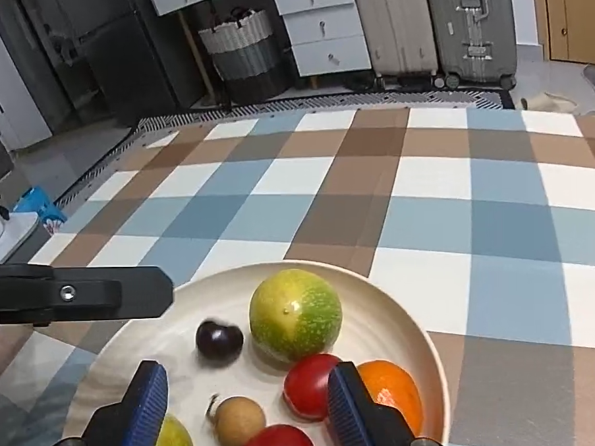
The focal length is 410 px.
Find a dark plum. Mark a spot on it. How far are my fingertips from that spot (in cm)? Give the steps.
Where the fingertips would meet: pixel (251, 385), depth ≈ 12.9 cm
Dark plum: pixel (219, 341), depth ≈ 21.2 cm
Forward = object depth - fingertip depth = 21.2 - 12.9 = 8.3 cm
Right of the fingertips ≈ -1.6 cm
Down from the fingertips ≈ -0.1 cm
Distance = √(forward² + right² + down²) = √(8.3² + (-1.6)² + (-0.1)²) = 8.5 cm
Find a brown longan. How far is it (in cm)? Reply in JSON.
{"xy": [239, 423], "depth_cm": 16.9}
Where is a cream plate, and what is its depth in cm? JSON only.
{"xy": [418, 344], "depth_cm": 16.7}
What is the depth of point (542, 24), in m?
1.353
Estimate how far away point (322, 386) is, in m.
0.164
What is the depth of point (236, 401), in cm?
17.6
